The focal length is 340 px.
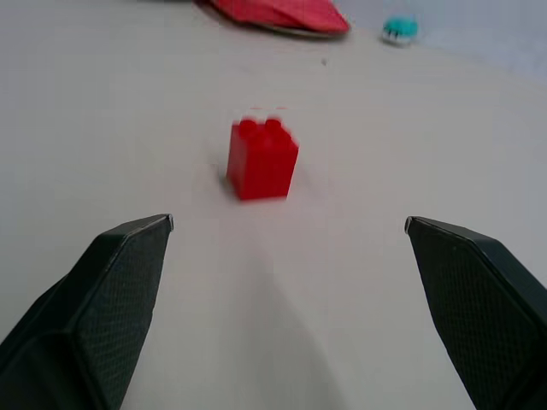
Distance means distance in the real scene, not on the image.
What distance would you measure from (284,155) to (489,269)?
13.3cm

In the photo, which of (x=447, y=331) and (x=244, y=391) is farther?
(x=244, y=391)

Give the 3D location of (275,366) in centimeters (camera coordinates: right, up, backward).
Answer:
(0.3, -6.2, -13.0)

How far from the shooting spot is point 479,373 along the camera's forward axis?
67 mm

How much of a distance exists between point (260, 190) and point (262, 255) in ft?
0.142

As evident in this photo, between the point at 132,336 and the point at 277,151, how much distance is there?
130 millimetres

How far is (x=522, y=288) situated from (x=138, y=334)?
78 millimetres

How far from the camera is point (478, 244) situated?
0.070 metres

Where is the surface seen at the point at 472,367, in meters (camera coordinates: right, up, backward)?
(0.042, -0.034, -0.069)

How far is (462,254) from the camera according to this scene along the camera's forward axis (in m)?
0.073

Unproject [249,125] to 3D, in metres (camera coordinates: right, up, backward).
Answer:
(-0.011, 0.045, -0.192)

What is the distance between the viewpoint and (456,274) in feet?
0.245

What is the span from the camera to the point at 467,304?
7.1cm

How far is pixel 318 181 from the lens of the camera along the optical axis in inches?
9.15

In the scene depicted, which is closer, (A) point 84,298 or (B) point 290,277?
(A) point 84,298

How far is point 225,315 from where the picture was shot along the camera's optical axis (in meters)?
0.143

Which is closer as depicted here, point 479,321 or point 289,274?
point 479,321

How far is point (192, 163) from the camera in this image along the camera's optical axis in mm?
227

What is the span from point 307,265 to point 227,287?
1.69 inches

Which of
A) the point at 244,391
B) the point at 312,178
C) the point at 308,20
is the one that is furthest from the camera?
the point at 308,20

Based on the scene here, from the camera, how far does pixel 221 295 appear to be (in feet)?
0.495

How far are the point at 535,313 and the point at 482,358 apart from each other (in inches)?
0.65

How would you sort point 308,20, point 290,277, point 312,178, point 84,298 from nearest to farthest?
1. point 84,298
2. point 290,277
3. point 312,178
4. point 308,20
